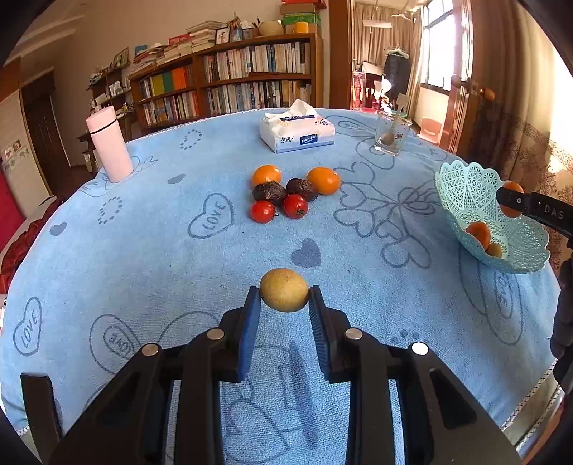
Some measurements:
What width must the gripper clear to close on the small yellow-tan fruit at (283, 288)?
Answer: Around 25 mm, I'd say.
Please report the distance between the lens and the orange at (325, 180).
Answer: I'd say 271 mm.
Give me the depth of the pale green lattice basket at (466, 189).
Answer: 260 mm or so.
